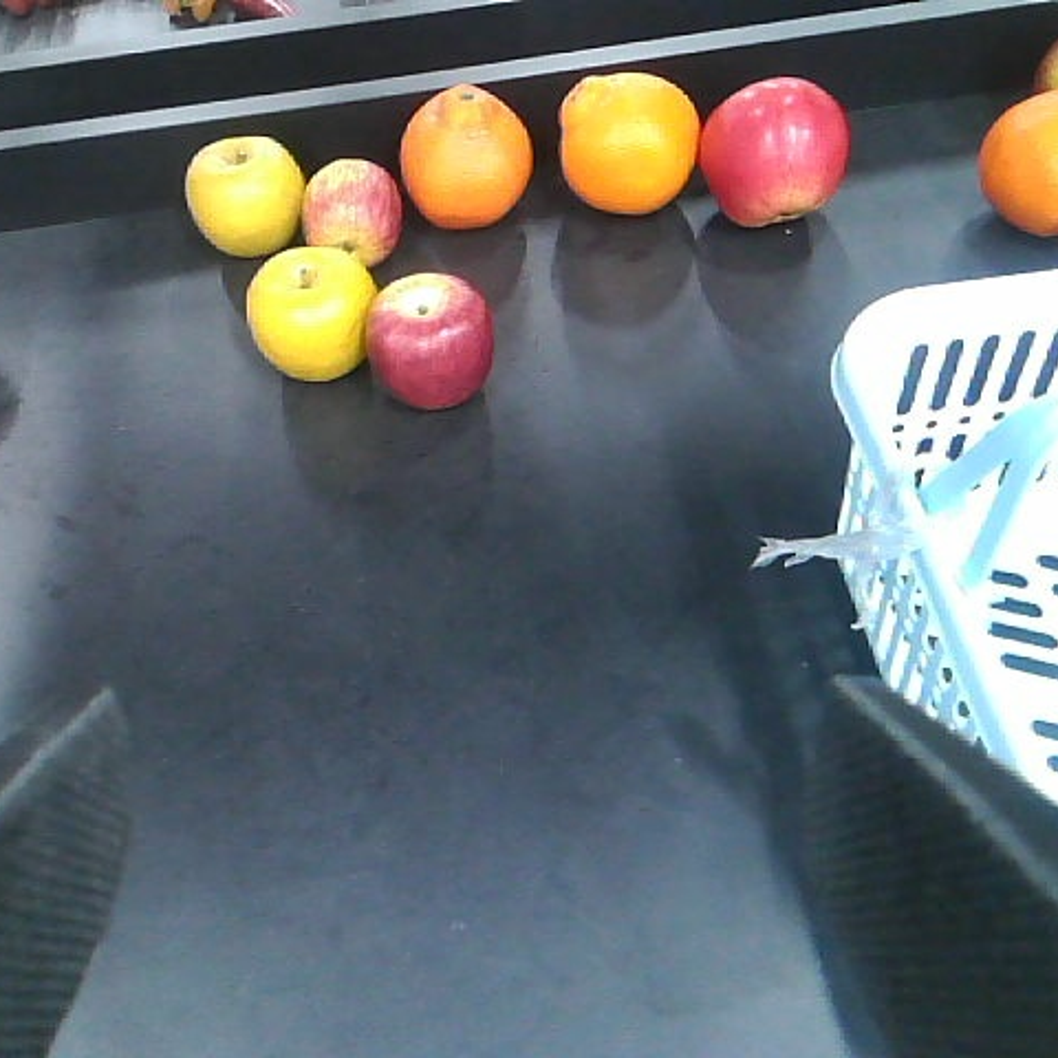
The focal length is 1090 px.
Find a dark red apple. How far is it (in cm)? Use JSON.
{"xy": [426, 320], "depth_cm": 61.3}
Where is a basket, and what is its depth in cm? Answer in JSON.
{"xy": [1034, 589], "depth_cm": 54.1}
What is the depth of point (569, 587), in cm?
56.7
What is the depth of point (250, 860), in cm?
48.9
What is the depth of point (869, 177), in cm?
76.2
